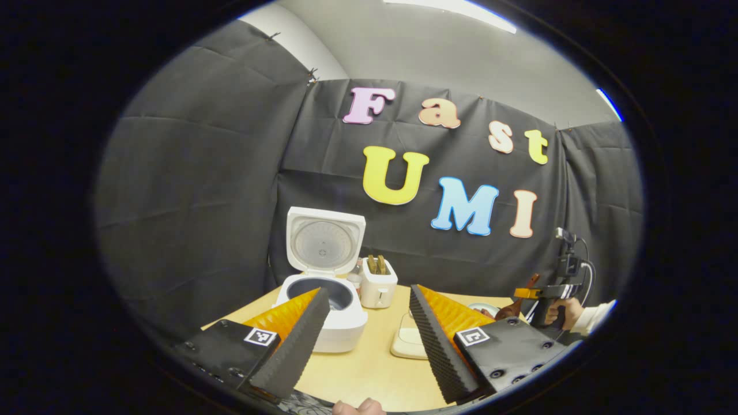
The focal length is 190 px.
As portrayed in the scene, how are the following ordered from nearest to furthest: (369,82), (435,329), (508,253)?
(435,329), (508,253), (369,82)

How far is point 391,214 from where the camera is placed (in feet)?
3.306

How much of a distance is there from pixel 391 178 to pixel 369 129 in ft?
1.262

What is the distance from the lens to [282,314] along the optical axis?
0.300ft

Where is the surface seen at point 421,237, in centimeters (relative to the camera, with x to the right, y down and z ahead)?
(28.7, 16.5, 98.8)

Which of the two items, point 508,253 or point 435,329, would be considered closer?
point 435,329

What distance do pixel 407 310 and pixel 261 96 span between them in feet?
4.918

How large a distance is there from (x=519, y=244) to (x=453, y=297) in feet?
1.862

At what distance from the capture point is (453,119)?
0.928 meters

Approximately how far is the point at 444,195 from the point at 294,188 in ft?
2.897

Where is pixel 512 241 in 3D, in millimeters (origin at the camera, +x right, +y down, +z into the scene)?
(870, 206, 867)

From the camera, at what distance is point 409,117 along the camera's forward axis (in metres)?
0.985

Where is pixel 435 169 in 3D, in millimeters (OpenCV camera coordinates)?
(364, -270, 963)

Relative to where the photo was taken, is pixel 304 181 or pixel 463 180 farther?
pixel 304 181

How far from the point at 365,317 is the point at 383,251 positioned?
0.639 meters

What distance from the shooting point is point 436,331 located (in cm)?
7.5

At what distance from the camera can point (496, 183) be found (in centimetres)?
88.4

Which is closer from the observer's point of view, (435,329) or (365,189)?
(435,329)

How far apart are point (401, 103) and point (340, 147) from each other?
0.526m

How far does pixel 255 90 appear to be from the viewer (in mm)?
662

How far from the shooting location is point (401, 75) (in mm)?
2001

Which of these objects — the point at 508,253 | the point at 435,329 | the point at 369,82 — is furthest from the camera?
the point at 369,82

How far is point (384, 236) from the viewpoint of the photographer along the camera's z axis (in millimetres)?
1016
